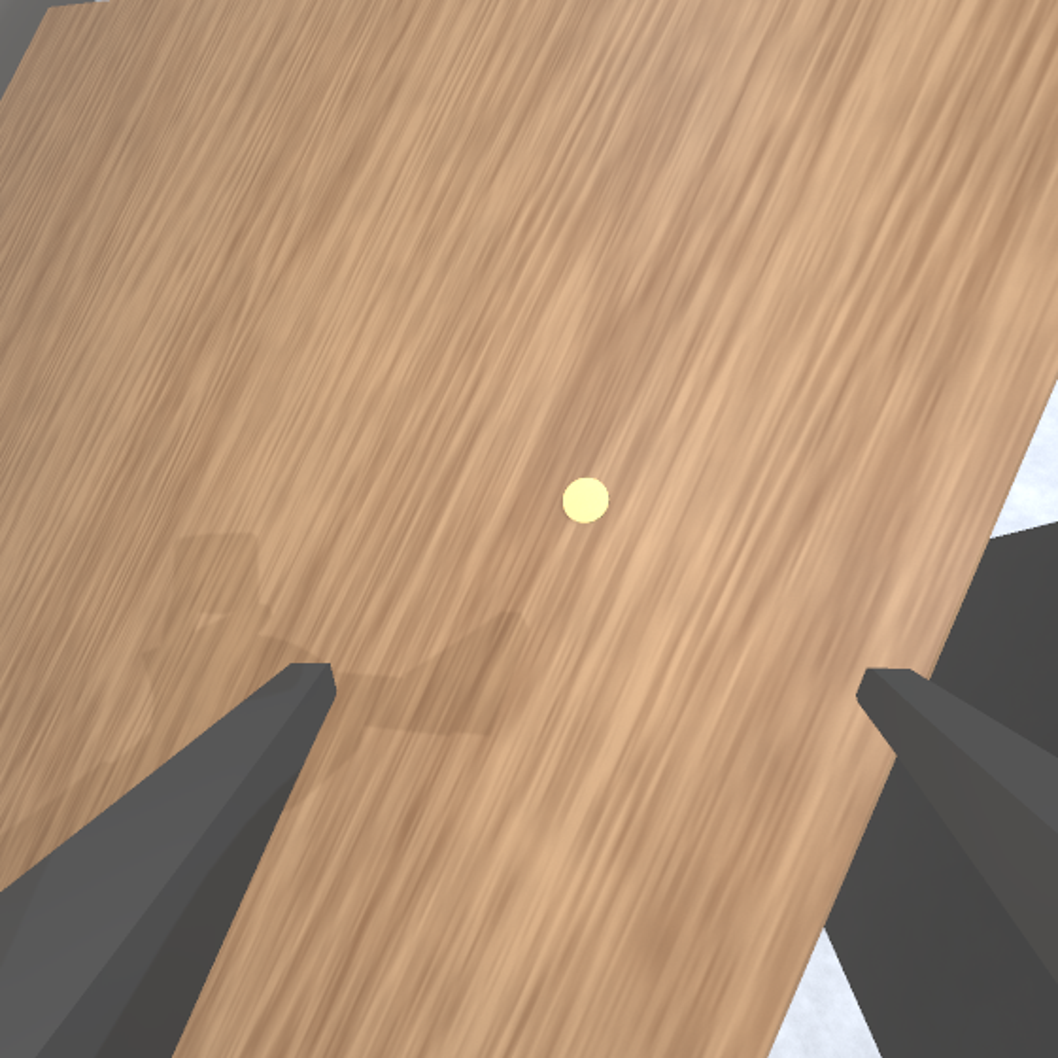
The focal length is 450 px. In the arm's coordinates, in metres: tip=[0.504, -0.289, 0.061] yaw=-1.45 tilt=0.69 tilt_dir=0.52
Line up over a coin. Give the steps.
Coin: pixel (586, 499)
Where the gripper would land, going straight down: (645, 643)
Offset right in the image ≈ -0.025 m
Offset up in the image ≈ 0.069 m
Image right, in the arm's axes = (cos(yaw), sin(yaw)) = (cos(-1.45), sin(-1.45)) = (0.121, -0.993)
Image up, in the arm's axes = (-sin(yaw), cos(yaw)) = (0.993, 0.121)
Move = offset right · image right + offset up · image up = -0.025 · (0.121, -0.993) + 0.069 · (0.993, 0.121) = (0.065, 0.033) m
New position = tip + move = (0.504, -0.289) + (0.065, 0.033) = (0.569, -0.256) m
Distance to move = √(0.065² + 0.033²) = 0.073 m
Lined up before moving (within 0.02 m)? 0.073 ≥ 0.02, so no
